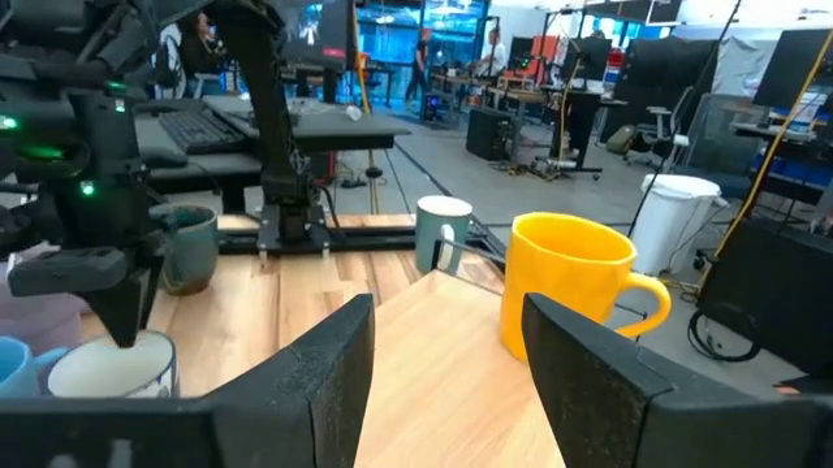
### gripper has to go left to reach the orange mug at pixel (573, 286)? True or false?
False.

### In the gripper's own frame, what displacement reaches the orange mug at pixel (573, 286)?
9.6 cm right; 7.5 cm down; 15.7 cm forward.

